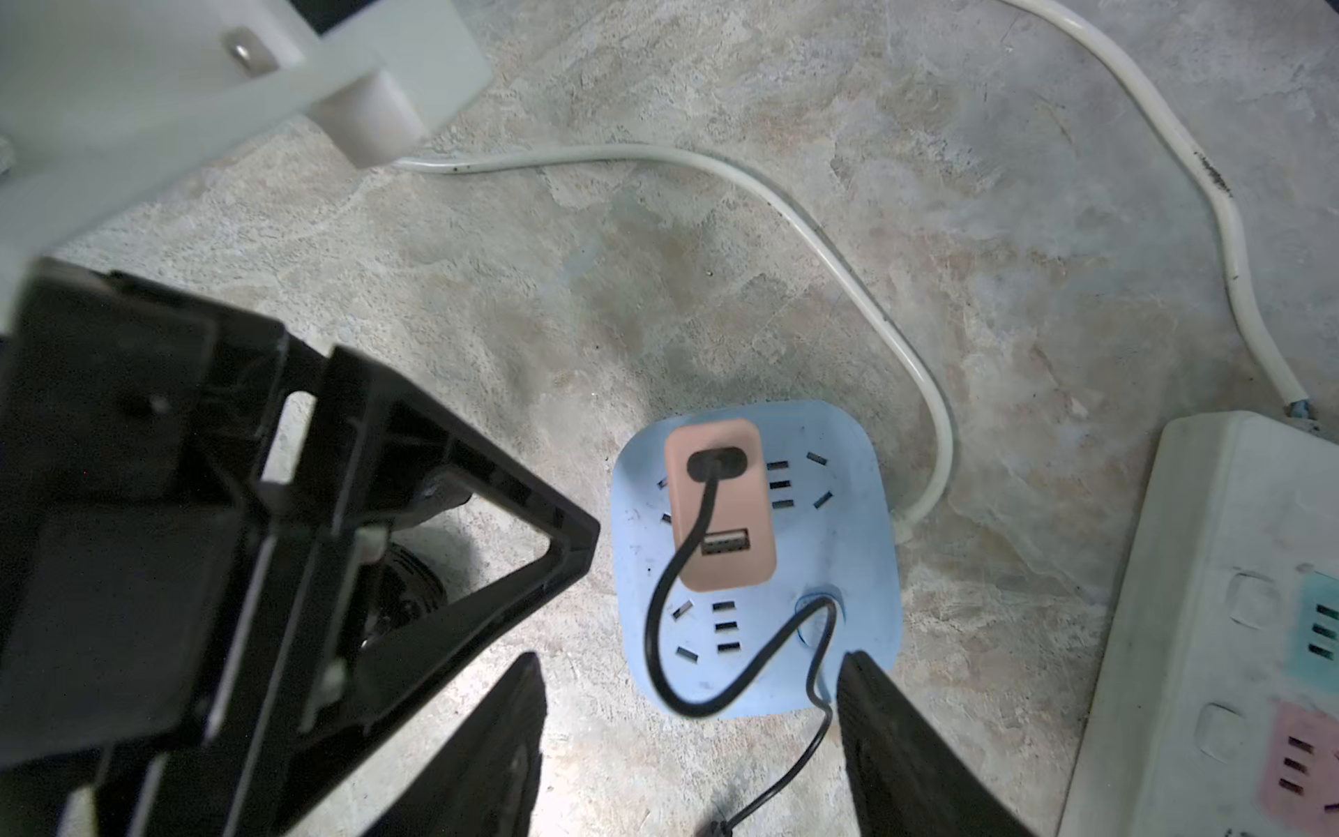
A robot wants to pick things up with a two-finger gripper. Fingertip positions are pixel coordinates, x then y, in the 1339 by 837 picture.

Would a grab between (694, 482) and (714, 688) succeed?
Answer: No

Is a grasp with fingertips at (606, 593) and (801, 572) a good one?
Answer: Yes

